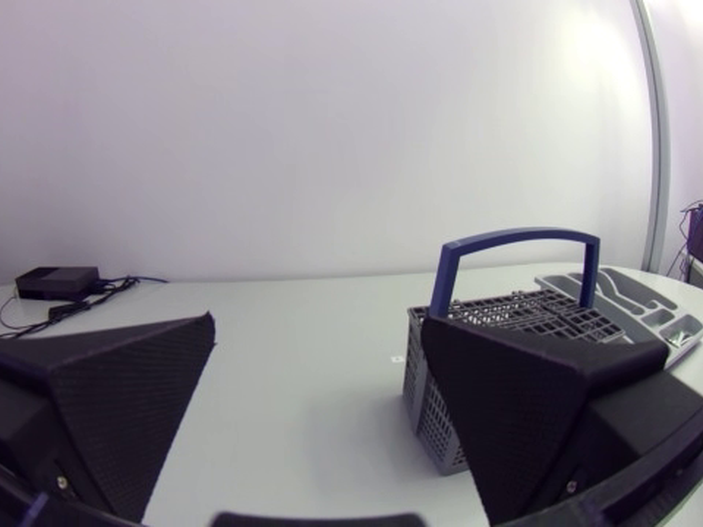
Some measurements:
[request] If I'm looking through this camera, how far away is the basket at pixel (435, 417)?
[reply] Roughly 28.5 cm from the viewpoint.
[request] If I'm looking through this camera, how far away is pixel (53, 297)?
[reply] Roughly 56.3 cm from the viewpoint.
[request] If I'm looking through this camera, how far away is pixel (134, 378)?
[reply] Roughly 6.1 cm from the viewpoint.
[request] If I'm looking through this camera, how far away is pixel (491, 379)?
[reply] Roughly 7.5 cm from the viewpoint.
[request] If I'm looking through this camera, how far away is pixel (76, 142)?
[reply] Roughly 60.7 cm from the viewpoint.
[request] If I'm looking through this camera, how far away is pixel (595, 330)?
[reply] Roughly 27.9 cm from the viewpoint.
